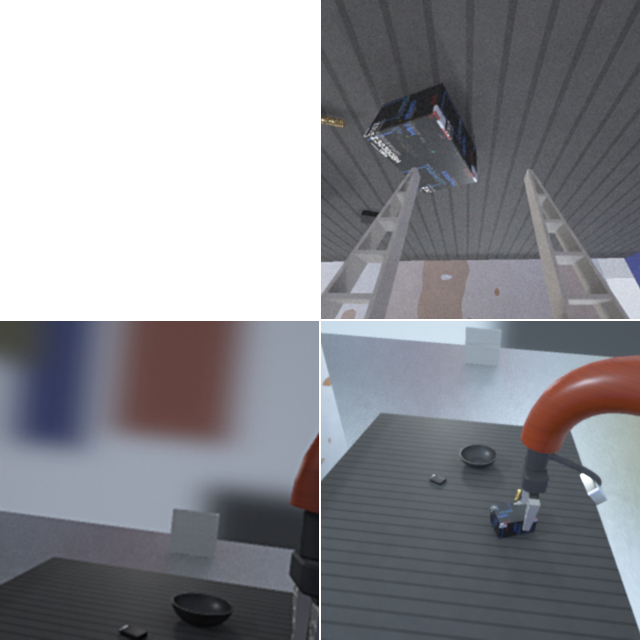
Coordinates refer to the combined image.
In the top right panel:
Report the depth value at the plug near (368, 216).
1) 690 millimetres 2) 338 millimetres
2)
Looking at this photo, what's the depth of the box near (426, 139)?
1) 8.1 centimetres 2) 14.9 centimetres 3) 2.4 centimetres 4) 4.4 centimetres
2)
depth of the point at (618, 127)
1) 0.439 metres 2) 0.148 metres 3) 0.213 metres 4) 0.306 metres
3)
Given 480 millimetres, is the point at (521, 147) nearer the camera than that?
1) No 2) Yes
2)
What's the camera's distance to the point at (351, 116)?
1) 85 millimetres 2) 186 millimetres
2)
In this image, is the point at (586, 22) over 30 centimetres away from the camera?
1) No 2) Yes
1)
